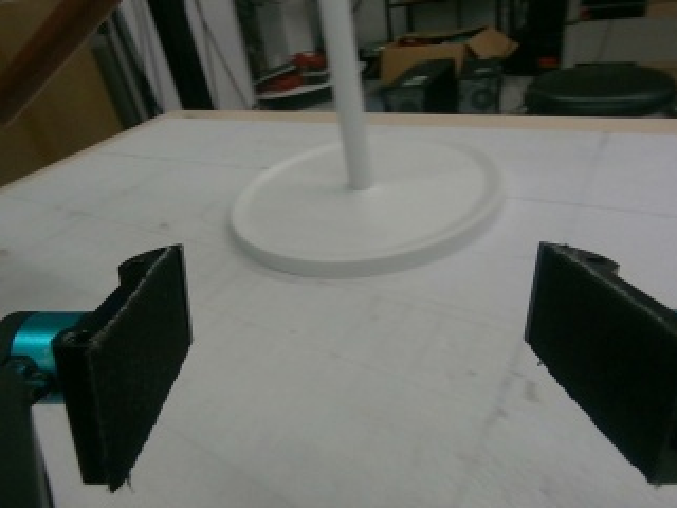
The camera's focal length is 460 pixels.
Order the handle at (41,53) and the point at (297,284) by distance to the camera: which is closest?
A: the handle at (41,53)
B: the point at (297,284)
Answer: A: the handle at (41,53)
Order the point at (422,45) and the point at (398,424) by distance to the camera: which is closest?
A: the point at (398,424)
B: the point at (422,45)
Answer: A: the point at (398,424)
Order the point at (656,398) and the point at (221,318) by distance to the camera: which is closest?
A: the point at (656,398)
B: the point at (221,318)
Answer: A: the point at (656,398)
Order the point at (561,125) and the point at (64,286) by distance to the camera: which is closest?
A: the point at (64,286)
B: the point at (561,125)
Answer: A: the point at (64,286)
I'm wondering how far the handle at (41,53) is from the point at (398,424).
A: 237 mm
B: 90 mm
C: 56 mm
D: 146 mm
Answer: A: 237 mm
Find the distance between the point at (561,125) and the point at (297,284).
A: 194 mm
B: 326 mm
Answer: B: 326 mm
